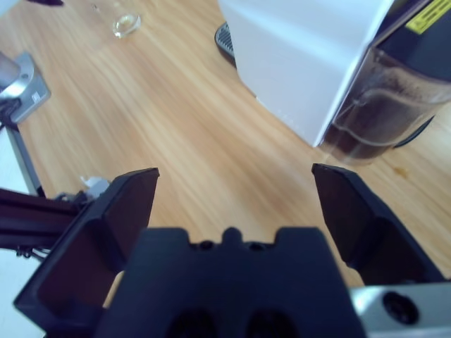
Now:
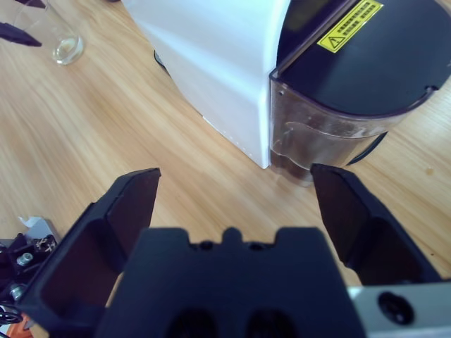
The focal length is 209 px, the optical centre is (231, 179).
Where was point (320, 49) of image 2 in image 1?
[408, 29]
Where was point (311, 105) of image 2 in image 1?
[404, 70]
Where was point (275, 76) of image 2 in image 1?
[373, 45]
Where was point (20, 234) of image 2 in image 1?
[81, 192]
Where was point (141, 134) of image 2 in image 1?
[196, 110]
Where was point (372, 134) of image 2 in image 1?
[444, 101]
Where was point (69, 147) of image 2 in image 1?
[128, 117]
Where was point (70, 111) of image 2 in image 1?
[129, 85]
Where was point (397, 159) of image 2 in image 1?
[438, 147]
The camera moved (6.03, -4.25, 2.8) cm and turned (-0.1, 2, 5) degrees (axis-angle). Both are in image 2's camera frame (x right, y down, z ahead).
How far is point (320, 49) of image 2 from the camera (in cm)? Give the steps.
Match in image 1: (408, 29)
Lens distortion: too large to triangulate
Depth by eye: about 11.7 cm
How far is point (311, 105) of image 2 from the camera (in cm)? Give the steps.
Match in image 1: (404, 70)
Lens distortion: small
Without the rotation = (404, 70) rotated by (0.1, -2, -5) degrees = (382, 58)
Parallax in x = 382 - 311 = 71 px
Pixels from centre = 382 - 231 = 151 px
Depth = (focal length * move right - pixels from centre * move ahead) / parallax = (209 * 6.03 - 151 * 2.8) / 71 = (1260.27 - 422.8) / 71 = 837.47 / 71 = 11.8 cm
